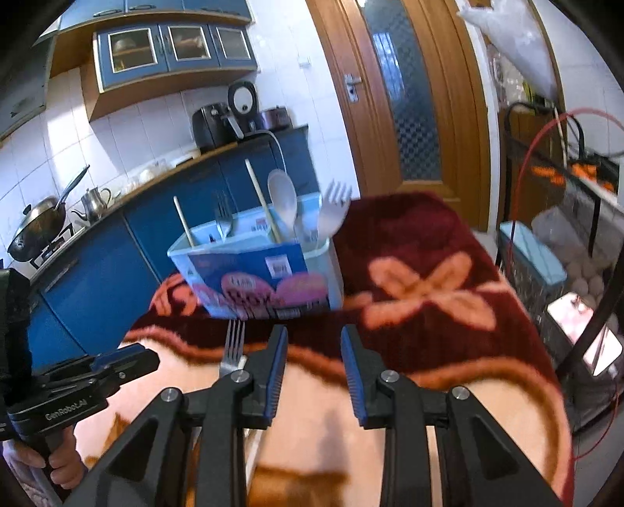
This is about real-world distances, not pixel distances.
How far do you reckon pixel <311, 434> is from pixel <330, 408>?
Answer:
2.7 centimetres
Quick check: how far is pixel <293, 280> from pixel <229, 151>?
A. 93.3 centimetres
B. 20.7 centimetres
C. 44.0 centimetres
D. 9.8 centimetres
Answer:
A
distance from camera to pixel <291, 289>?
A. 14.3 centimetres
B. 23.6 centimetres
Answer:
B
